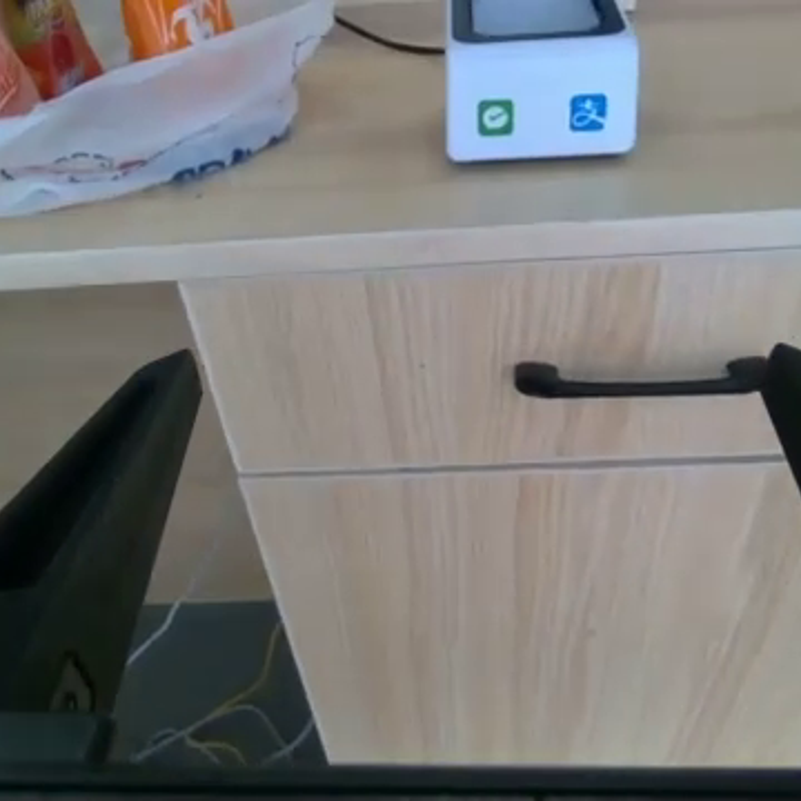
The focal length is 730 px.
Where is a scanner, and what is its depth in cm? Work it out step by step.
Pixel: (537, 112)
Edge pixels: (446, 82), (639, 82)
Apparent size = 639 - 446 = 193 px
Physical size ~ 9.5 cm
Depth = focal length * physical size / apparent size = 730 * 9.5 / 193 = 35.9 cm
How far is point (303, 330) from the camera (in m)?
0.369
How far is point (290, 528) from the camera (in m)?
0.473
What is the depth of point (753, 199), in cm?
34.3
